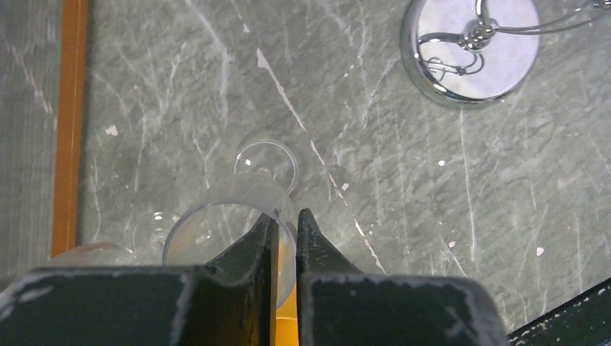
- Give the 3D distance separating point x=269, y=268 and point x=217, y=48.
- Best guess: 31 cm.
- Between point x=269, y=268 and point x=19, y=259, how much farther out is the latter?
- Estimated 26 cm.
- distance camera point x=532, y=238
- Somewhere near 36 cm.
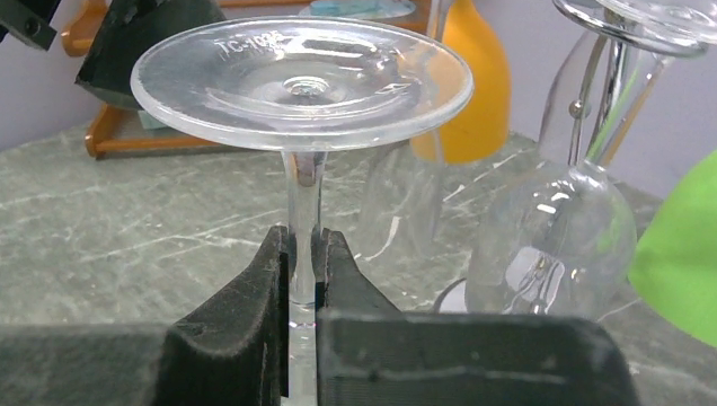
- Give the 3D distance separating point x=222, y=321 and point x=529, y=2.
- Best guess: 67 cm.
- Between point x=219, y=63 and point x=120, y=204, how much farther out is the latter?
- Estimated 49 cm.
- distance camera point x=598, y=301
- Somewhere near 24 cm.
